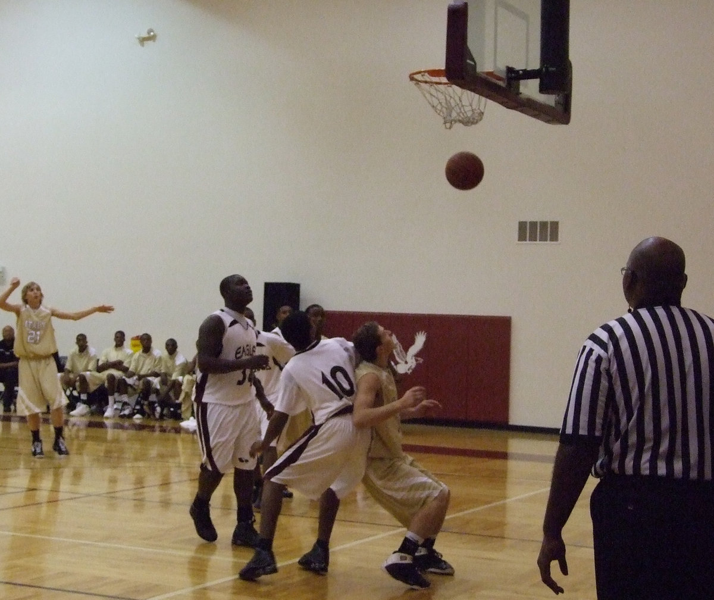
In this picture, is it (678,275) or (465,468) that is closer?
(678,275)

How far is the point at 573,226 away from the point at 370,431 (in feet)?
30.8

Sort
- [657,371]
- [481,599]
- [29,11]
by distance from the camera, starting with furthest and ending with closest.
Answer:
[29,11] > [481,599] > [657,371]

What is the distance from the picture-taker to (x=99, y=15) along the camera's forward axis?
18.7 m

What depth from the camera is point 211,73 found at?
1748 centimetres

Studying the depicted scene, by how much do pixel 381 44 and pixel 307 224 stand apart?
3.12 m

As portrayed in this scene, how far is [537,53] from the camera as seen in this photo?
7121mm

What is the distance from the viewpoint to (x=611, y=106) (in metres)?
14.6

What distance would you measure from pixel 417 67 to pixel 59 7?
7.58 m

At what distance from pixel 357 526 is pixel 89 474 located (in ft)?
11.4

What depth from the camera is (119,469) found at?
1028cm

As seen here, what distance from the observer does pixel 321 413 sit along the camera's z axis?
5.97 metres

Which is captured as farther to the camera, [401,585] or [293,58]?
[293,58]

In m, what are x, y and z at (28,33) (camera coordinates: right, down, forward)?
(-6.31, -5.11, 19.33)

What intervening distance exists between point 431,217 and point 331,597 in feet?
35.2

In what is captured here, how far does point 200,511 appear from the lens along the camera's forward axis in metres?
6.79

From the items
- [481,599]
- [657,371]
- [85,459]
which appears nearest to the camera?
[657,371]

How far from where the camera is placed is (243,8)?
17.2 m

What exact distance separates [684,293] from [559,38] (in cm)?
786

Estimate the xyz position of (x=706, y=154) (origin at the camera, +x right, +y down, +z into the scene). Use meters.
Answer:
(4.86, -2.02, 14.02)

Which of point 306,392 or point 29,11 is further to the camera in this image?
point 29,11

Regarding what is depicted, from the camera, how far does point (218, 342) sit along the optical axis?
6.68m

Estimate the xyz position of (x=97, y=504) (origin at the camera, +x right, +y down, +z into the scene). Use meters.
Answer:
(-2.11, 1.66, 8.19)
